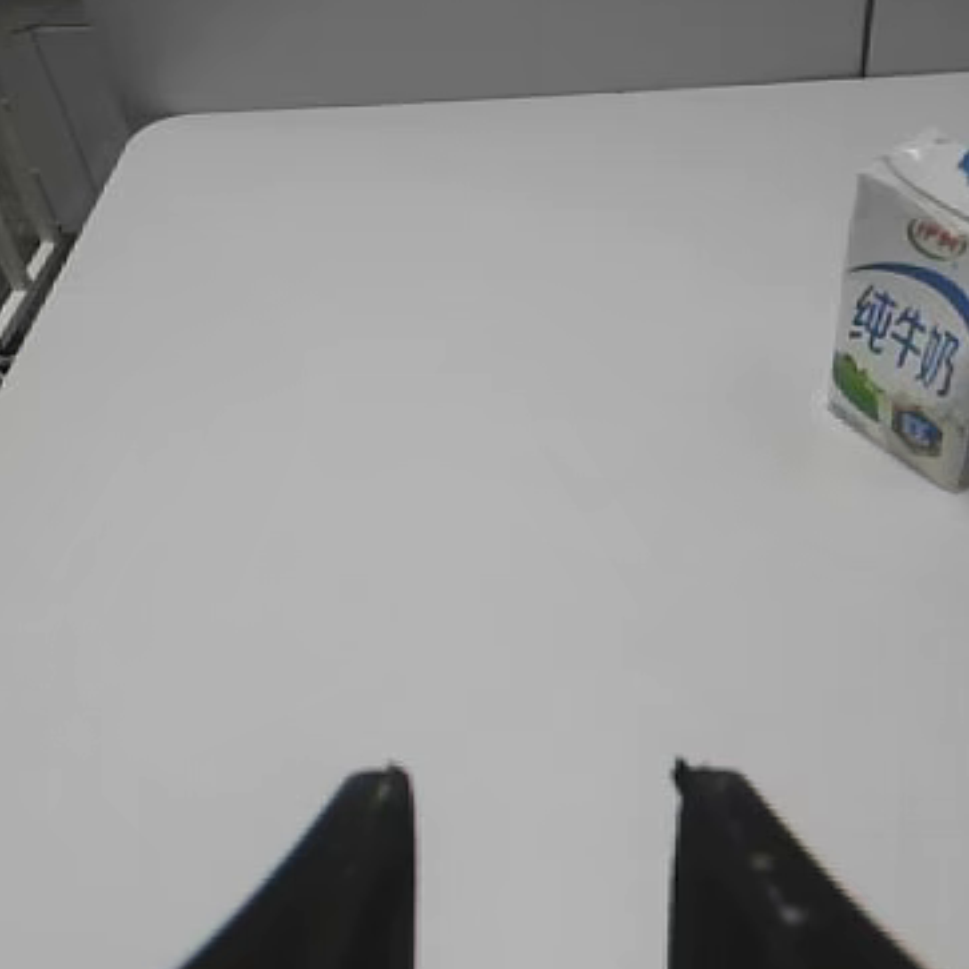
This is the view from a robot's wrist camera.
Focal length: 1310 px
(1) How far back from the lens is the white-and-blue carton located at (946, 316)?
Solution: Close to 42 cm.
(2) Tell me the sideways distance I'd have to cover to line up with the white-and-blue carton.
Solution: Approximately 14 cm to the right.
